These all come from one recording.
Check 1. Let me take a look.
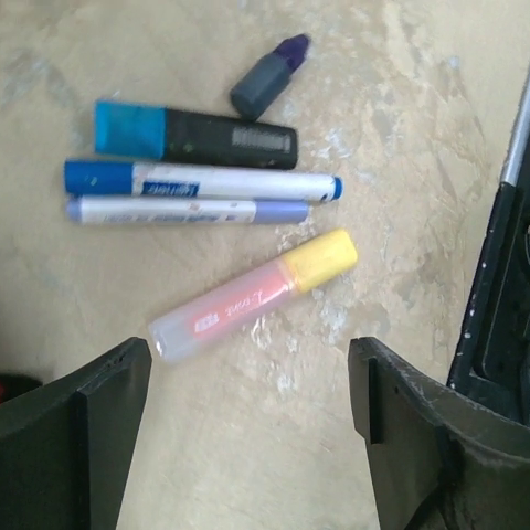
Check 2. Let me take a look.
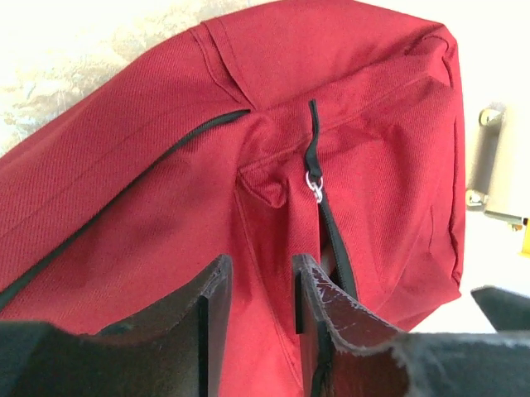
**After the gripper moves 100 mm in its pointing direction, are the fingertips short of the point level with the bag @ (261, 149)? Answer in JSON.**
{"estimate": false}

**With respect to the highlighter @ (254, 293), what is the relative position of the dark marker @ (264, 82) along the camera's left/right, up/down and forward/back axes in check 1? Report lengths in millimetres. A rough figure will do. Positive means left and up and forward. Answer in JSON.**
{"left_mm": -5, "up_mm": 111, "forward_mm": 5}

